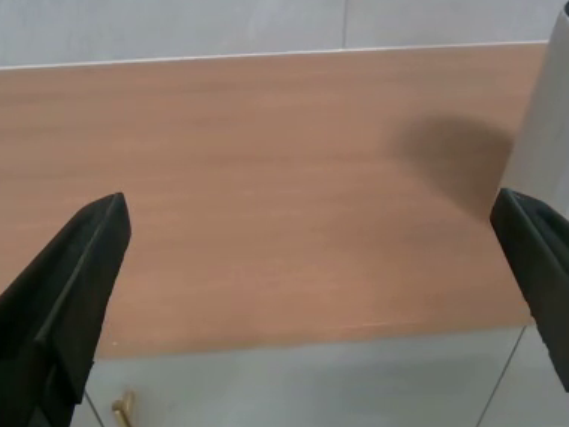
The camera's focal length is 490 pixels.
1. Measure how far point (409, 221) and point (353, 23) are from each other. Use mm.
490 millimeters
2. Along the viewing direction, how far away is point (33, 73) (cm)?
81.1 centimeters
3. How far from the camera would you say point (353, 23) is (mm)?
846 millimeters
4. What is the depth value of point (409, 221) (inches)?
19.3 inches
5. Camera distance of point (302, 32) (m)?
0.846 meters
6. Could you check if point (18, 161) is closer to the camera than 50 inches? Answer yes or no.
yes
